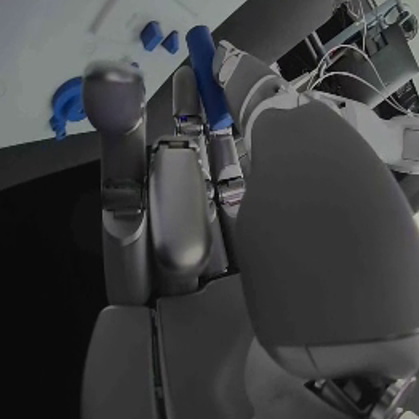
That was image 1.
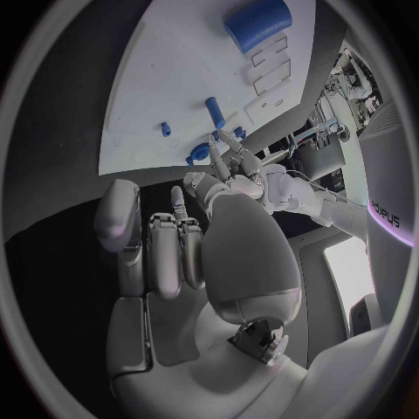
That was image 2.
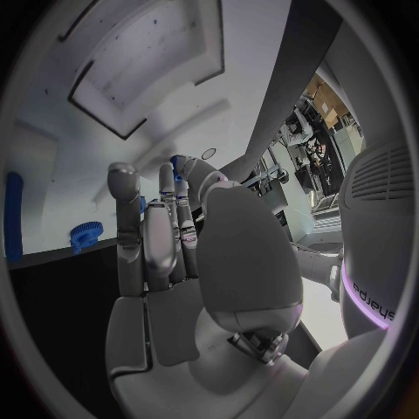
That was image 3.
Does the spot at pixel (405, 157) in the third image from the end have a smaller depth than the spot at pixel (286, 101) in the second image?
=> nope
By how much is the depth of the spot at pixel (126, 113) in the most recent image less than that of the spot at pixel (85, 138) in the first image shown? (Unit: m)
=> 0.304 meters
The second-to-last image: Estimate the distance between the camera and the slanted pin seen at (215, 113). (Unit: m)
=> around 0.143 meters
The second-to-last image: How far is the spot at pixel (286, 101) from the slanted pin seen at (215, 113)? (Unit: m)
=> around 0.230 meters
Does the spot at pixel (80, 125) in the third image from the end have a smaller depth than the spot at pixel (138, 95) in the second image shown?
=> nope
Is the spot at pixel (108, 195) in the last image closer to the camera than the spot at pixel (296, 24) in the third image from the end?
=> yep
